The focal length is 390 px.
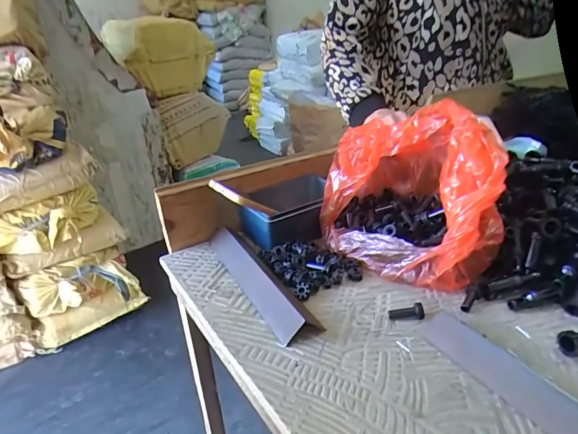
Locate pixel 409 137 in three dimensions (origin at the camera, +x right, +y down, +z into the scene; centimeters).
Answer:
(16.6, -10.9, 54.2)

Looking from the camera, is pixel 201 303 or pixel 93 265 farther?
pixel 93 265

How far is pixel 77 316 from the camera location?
63.86 inches

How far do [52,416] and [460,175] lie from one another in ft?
4.824

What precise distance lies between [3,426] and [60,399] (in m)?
0.167

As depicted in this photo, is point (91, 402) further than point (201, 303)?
Yes

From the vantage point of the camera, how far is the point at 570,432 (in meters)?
0.306

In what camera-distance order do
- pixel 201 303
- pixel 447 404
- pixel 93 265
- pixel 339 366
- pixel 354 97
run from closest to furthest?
pixel 447 404 → pixel 339 366 → pixel 201 303 → pixel 354 97 → pixel 93 265

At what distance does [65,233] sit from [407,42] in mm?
1293

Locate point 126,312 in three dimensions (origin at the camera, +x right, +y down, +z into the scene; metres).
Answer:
(-0.692, 0.405, 1.675)

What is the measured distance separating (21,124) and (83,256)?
0.537 meters

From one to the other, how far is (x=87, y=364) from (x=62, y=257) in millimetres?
422

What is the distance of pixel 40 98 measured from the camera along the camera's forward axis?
4.479 ft

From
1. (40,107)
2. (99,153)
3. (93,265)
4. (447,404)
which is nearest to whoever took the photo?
(447,404)

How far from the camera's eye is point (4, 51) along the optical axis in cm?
134.4

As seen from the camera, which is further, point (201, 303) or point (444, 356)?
point (201, 303)

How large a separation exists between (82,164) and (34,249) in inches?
13.87

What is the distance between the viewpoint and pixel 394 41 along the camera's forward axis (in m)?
0.881

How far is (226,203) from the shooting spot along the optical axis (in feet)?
1.899

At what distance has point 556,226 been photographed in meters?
0.478

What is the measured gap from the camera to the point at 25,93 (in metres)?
1.346

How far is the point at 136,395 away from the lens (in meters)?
1.337

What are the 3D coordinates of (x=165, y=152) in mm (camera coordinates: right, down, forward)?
(-703, -366, 2242)
